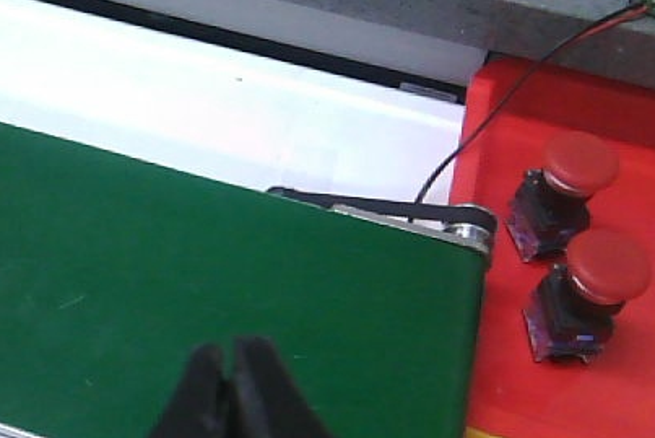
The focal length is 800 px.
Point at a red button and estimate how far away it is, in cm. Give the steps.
Position in the image: (610, 269)
Edge pixels: (568, 266), (649, 266)
Apparent size = 649 - 568 = 81 px
Real size ~ 3.6 cm
Distance from the camera = focal length * real size / apparent size = 800 * 3.6 / 81 = 35.6 cm
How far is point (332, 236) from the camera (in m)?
0.384
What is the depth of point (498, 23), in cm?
47.1
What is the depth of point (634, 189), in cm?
49.3
